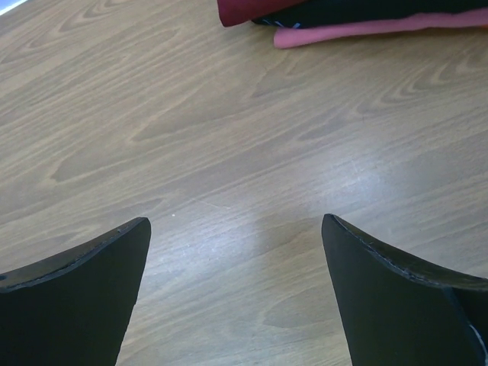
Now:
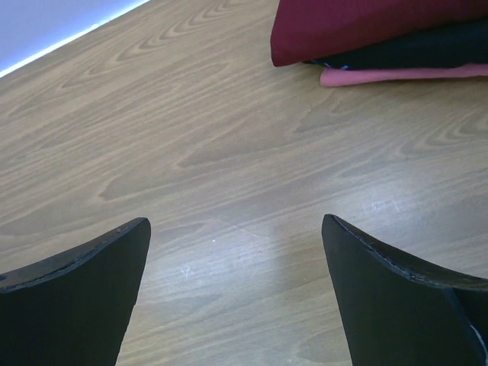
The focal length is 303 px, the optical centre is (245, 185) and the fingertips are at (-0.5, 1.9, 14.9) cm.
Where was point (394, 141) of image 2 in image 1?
[351, 101]
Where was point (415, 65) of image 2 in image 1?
[366, 17]
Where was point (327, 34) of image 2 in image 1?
out of view
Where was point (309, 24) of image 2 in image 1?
out of view
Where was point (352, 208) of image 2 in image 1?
[312, 171]
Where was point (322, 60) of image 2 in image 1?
[274, 18]
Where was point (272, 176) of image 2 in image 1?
[230, 144]
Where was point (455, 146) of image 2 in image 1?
[409, 102]
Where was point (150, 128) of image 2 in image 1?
[101, 102]
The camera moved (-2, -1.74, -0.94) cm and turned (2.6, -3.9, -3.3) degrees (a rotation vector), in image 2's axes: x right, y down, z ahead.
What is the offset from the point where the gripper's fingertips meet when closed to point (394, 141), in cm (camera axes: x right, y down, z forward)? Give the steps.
In image 1: (351, 101)
Lens distortion: small
Without the rotation = (351, 101) rotated by (-2.6, 3.9, 3.3) degrees = (378, 120)
Disparity in y = 120 - 141 = -21 px
Pixels from centre = 120 - 185 = -65 px
Depth = (focal length * move down - pixels from centre * move ahead) / disparity = (303 * (-1.74) - (-65) * (-0.94)) / (-21) = (-527.22 - 61.1) / (-21) = -588.32 / (-21) = 28.0 cm
Right of the camera = (x - centre x) * depth / focal length = (394 - 245) * 28.0 / 303 = 13.8 cm
Down from the camera = (y - centre y) * depth / focal length = (141 - 185) * 28.0 / 303 = -4.1 cm
Offset = (right, down, depth) - fingertips = (13.8, -4.1, 28.0) - (-0.5, 1.9, 14.9) = (14.3, -6.0, 13.1) cm
If I closed now, would that point be between the fingertips? no
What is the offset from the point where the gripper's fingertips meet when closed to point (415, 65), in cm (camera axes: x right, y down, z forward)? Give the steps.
In image 1: (366, 17)
Lens distortion: small
Without the rotation = (366, 17) rotated by (-2.6, 3.9, 3.3) degrees = (397, 38)
Disparity in y = 38 - 65 = -27 px
Pixels from centre = 38 - 185 = -147 px
Depth = (focal length * move down - pixels from centre * move ahead) / disparity = (303 * (-1.74) - (-147) * (-0.94)) / (-27) = (-527.22 - 138.18) / (-27) = -665.4 / (-27) = 24.6 cm
Right of the camera: about 14.1 cm
Down from the camera: about -9.8 cm
Offset = (right, down, depth) - fingertips = (14.1, -9.8, 24.6) - (-0.5, 1.9, 14.9) = (14.6, -11.7, 9.7) cm
If I closed now, would that point be between the fingertips? no
